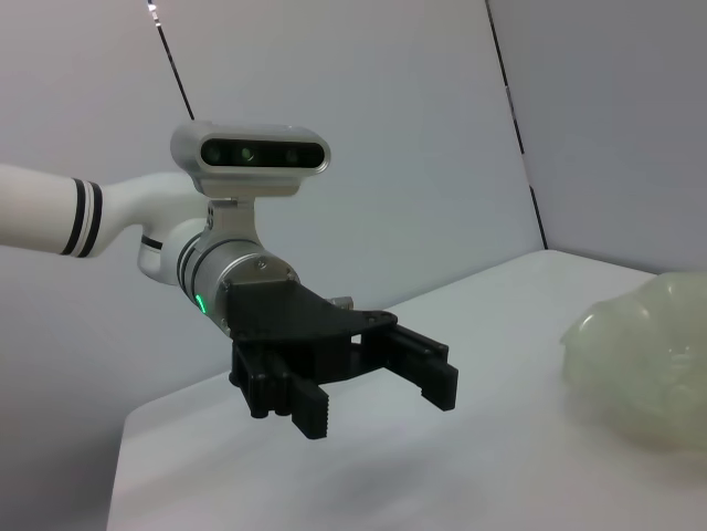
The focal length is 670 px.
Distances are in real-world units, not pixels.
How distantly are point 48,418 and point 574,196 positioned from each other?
695 mm

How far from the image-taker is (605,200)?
0.780 m

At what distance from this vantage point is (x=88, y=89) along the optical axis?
0.756 metres

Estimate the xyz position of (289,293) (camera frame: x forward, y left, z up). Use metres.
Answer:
(0.391, 0.042, -0.015)

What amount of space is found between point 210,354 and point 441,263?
0.329 meters

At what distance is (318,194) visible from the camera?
853 mm

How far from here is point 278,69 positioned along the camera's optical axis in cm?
80.7

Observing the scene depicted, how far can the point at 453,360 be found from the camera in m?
0.680

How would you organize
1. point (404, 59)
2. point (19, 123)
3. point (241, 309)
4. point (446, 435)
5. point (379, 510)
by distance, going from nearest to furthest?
1. point (241, 309)
2. point (379, 510)
3. point (446, 435)
4. point (19, 123)
5. point (404, 59)

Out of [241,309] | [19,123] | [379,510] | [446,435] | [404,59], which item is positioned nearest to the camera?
[241,309]

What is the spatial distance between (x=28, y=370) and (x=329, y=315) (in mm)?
579

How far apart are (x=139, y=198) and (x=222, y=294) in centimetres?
11.5

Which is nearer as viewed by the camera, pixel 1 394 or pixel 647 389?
pixel 647 389

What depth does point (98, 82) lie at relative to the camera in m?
0.758

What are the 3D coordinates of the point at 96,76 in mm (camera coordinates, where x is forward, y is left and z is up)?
(756, 296, 213)

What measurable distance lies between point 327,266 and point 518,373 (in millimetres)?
340

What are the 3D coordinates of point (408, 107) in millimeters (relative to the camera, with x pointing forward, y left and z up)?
(858, -60, 204)

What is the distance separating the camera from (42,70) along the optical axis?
2.426 ft

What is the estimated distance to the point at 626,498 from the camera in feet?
1.350

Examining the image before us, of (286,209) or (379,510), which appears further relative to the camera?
(286,209)

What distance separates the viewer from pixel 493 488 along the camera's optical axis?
1.506ft

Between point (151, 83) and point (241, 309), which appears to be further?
point (151, 83)

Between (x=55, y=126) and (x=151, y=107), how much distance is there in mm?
106
